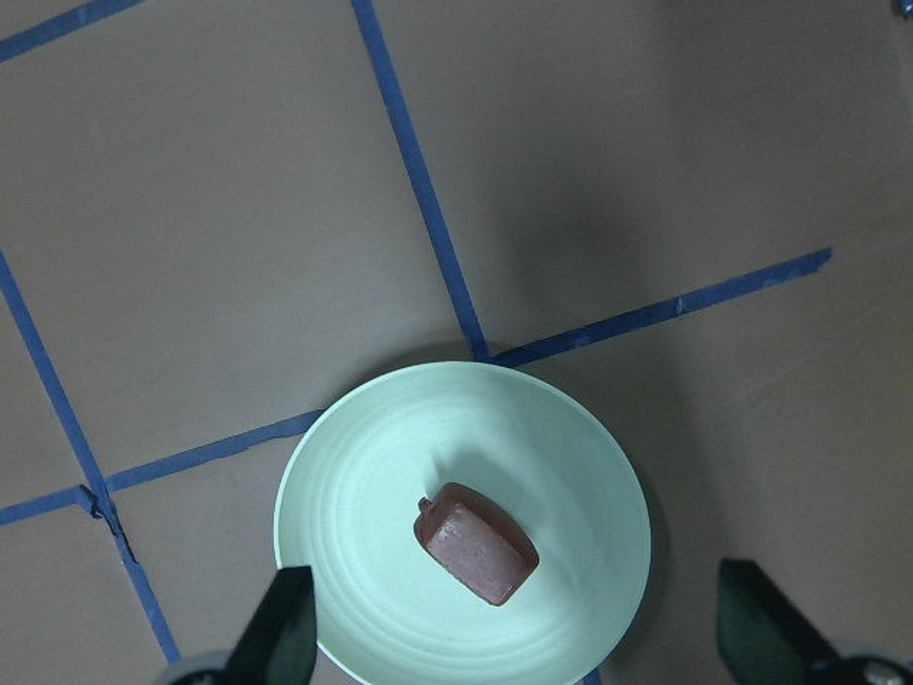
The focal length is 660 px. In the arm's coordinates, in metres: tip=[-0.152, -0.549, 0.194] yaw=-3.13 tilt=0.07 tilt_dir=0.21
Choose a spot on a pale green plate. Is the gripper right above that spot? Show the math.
Pale green plate: at (492, 428)
Spot straight below the gripper: (512, 408)
Error right in the picture ≈ -0.010 m
Error up in the picture ≈ -0.013 m
Picture right, in the arm's axes = (cos(yaw), sin(yaw)) = (cos(-3.13), sin(-3.13)) = (-1.000, -0.012)
Picture up, in the arm's axes = (-sin(yaw), cos(yaw)) = (0.012, -1.000)
Move = error right * picture right + error up * picture up = -0.010 * (-1.000, -0.012) + (-0.013) * (0.012, -1.000) = (0.010, 0.013) m
New position = tip + move = (-0.152, -0.549) + (0.010, 0.013) = (-0.142, -0.536) m
Length of the move = sqrt(0.010^2 + 0.013^2) = 0.016 m
Lined up (within 0.02 m)? 0.016 < 0.02, so yes
